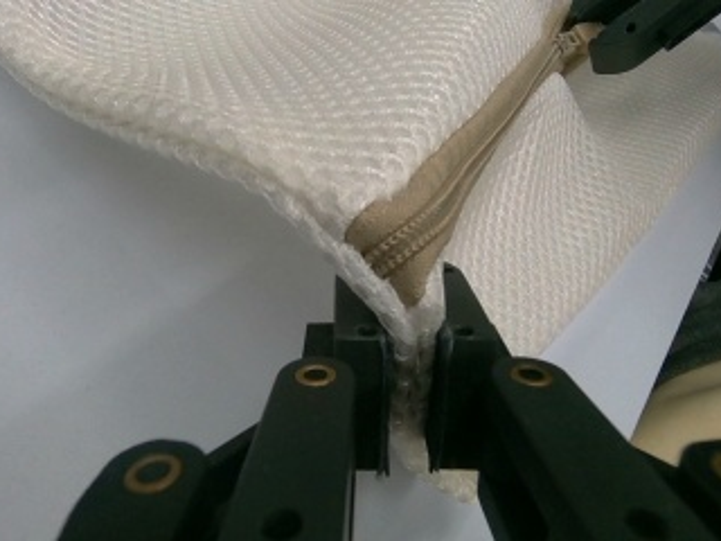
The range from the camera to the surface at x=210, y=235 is 0.123 m.
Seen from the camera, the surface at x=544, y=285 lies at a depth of 0.136 m.
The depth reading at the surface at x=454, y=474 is 0.100 m.
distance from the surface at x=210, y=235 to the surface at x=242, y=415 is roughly 0.046 m
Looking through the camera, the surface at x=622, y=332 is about 0.155 m away.
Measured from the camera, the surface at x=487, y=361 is 0.073 m away.
